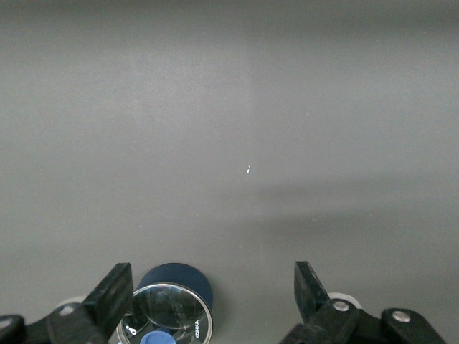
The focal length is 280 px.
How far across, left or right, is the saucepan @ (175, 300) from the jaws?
9.2 centimeters to the left
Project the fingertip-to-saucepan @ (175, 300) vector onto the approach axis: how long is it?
32.0 centimeters
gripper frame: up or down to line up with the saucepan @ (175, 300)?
down
